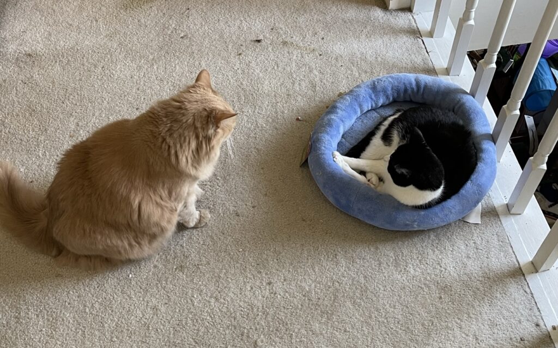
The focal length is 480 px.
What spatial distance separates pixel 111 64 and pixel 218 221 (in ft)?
2.80

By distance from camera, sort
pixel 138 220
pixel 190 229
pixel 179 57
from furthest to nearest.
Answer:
1. pixel 179 57
2. pixel 190 229
3. pixel 138 220

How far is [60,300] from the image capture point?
1.40m

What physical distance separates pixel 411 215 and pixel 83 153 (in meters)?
0.93

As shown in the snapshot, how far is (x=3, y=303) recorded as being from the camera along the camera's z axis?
140 centimetres

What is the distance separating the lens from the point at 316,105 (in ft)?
5.92

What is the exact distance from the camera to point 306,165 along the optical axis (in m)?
1.66

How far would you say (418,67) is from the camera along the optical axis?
1896mm

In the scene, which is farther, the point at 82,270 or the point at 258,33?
the point at 258,33

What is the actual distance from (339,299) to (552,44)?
1.63m

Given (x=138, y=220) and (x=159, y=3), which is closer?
(x=138, y=220)

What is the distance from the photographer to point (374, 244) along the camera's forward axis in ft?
4.83

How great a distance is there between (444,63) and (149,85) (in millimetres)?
1164

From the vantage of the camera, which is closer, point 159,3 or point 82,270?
point 82,270

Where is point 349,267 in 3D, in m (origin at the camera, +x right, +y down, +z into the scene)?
(0.21, 0.28, 1.44)

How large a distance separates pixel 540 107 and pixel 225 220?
1450mm

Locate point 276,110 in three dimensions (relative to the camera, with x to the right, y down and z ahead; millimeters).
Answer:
(-11, -237, 1797)

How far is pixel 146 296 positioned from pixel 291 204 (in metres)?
0.53

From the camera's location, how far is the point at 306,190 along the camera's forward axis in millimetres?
1601

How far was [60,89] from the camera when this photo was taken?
1860mm

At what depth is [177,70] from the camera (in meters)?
1.91

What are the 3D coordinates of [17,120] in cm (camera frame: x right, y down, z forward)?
(-96, -20, 177)

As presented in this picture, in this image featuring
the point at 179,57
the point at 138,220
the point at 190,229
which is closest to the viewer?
the point at 138,220
